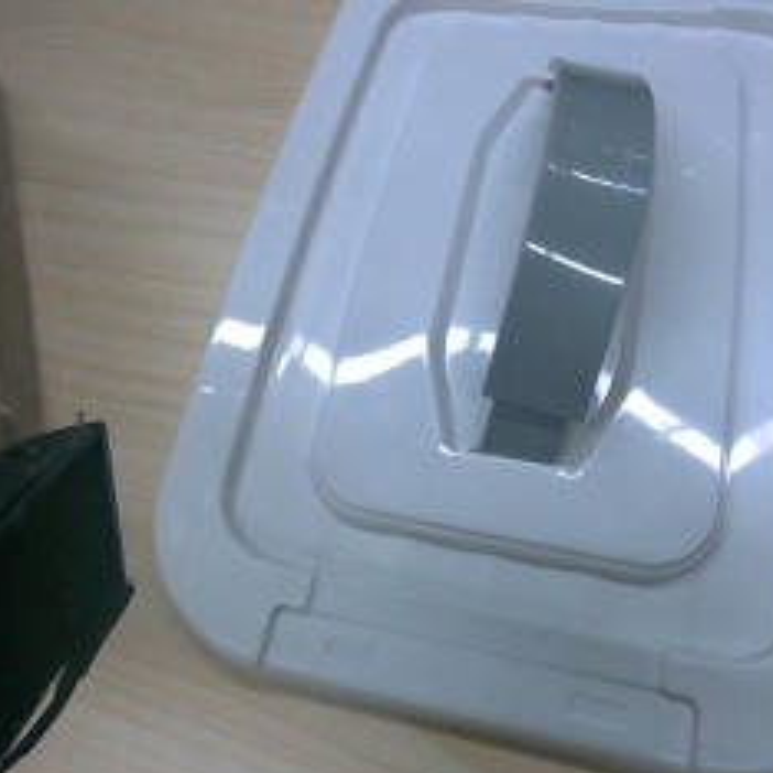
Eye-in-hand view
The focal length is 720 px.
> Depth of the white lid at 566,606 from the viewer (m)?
0.162 m
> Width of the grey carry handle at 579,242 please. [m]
0.025 m
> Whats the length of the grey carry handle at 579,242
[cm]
10.0 cm
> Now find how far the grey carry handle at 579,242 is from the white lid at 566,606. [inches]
3.2 in
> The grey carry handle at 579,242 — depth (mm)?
159 mm
